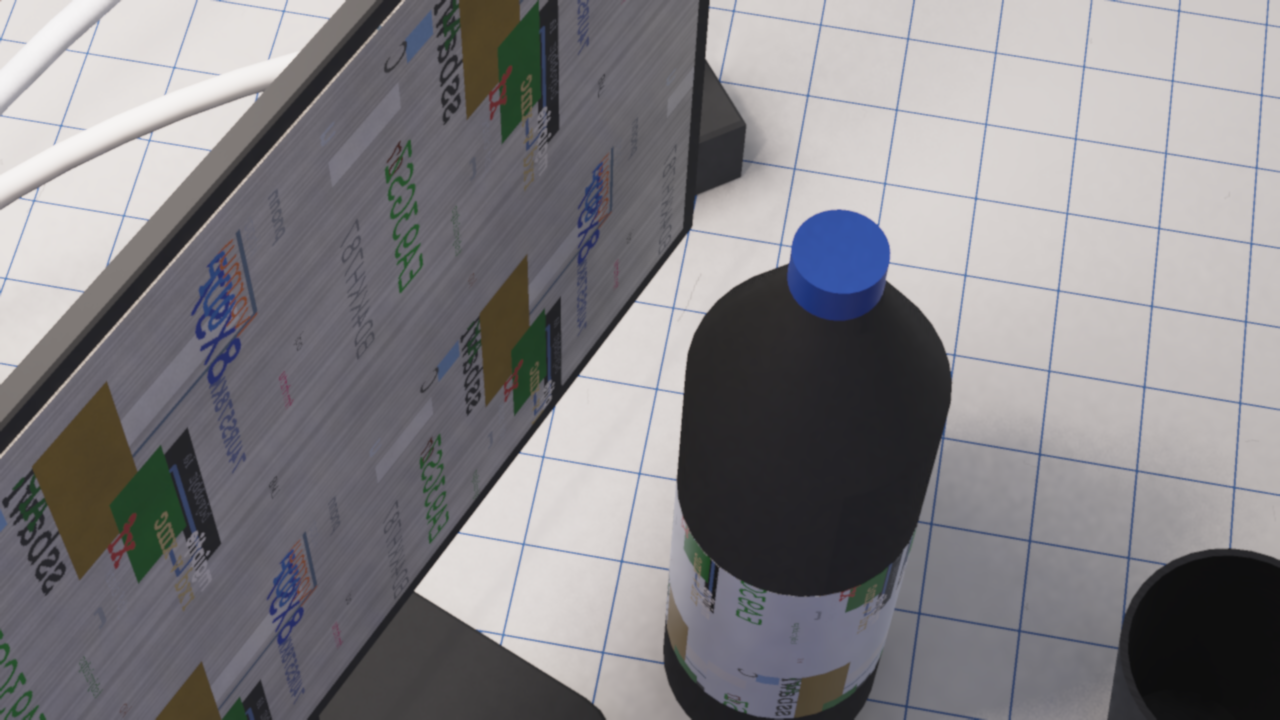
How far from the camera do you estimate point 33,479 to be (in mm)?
595

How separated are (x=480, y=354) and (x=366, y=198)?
6.37 inches

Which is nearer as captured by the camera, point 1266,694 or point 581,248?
point 581,248

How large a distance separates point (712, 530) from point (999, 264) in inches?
12.37

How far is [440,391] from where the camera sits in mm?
824

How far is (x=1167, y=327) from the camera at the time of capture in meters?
1.10

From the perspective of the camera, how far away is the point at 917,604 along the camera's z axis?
3.374ft

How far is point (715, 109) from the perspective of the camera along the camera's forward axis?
109.4 cm

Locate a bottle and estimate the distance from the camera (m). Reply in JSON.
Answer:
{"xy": [800, 480], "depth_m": 0.789}

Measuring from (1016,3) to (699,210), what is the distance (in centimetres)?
19.5

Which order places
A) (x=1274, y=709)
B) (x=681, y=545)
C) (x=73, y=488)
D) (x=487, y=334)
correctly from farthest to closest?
(x=1274, y=709) → (x=681, y=545) → (x=487, y=334) → (x=73, y=488)

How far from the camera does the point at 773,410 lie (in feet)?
2.56

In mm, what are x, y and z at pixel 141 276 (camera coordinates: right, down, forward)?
(-119, -20, 592)

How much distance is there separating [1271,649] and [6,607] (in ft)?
1.74

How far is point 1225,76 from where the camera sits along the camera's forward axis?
116.6cm

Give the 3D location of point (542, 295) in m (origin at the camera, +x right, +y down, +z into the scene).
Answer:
(-0.034, -0.023, 0.868)

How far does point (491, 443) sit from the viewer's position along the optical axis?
2.962 ft

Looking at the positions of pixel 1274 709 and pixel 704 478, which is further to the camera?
pixel 1274 709
